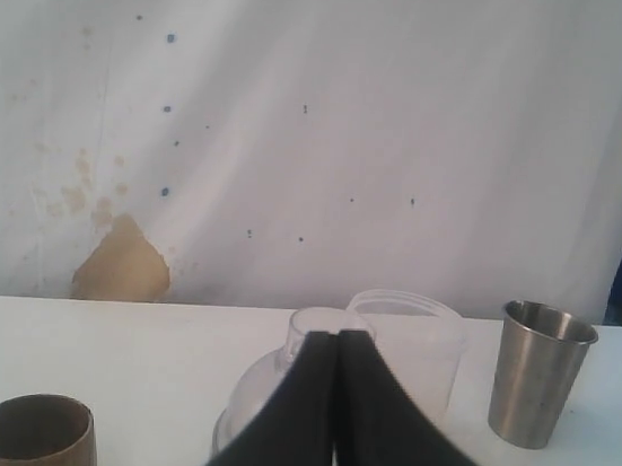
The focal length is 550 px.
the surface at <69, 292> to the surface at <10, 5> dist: 32.3 cm
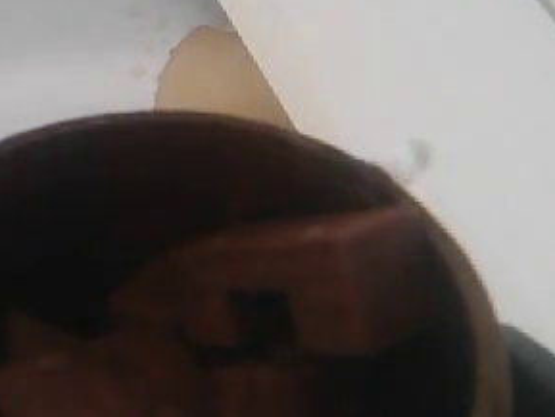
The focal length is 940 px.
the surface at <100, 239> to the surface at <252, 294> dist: 2.1 cm
